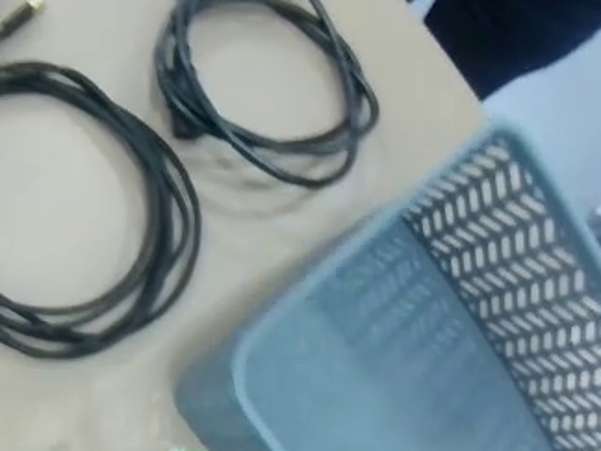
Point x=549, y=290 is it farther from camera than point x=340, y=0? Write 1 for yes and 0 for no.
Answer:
0
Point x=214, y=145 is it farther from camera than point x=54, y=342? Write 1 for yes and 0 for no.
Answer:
1
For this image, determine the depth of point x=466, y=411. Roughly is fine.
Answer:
Approximately 41 cm
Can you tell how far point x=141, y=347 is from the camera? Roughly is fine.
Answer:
Approximately 37 cm
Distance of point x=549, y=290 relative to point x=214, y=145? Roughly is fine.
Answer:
Approximately 22 cm
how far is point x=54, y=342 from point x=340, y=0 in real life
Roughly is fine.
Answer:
Approximately 28 cm
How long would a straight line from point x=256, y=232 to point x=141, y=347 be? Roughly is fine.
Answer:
Approximately 9 cm
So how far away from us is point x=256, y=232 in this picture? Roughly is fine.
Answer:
Approximately 39 cm
